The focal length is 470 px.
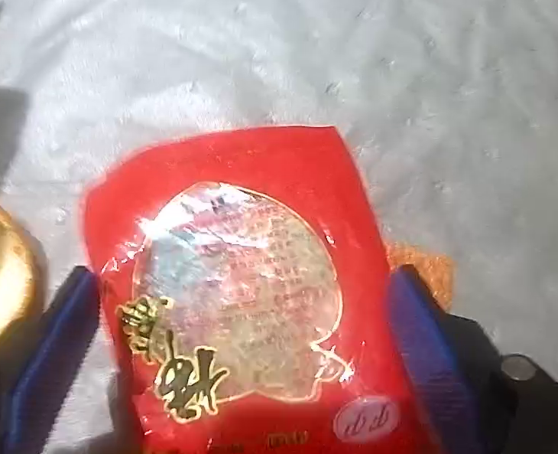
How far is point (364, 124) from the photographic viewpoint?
0.571ft

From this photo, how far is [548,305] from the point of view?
0.154 metres

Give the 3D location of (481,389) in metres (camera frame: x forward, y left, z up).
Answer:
(0.079, -0.038, -0.031)

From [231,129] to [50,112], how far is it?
74mm

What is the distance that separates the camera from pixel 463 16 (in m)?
0.197

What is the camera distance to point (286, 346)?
119 millimetres

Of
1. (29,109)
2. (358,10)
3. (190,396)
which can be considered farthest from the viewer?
(358,10)

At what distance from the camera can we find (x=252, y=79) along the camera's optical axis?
177mm

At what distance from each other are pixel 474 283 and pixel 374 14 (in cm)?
12.4

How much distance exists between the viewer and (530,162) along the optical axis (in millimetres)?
173

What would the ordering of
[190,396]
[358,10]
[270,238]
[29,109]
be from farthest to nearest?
[358,10], [29,109], [270,238], [190,396]

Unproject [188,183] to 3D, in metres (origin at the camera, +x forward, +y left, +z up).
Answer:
(0.141, 0.027, 0.013)

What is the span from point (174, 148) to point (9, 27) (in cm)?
11.9

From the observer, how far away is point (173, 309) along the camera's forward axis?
12.2cm

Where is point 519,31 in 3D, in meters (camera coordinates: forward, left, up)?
(0.197, -0.121, 0.091)

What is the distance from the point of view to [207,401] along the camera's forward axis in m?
0.110

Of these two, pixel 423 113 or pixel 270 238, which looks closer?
pixel 270 238

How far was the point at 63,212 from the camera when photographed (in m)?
0.155

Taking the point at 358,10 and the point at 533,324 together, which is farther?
the point at 358,10

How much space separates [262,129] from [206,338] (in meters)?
0.073

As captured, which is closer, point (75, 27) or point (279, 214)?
point (279, 214)

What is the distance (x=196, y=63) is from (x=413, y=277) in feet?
0.400

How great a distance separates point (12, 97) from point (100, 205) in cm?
7.9
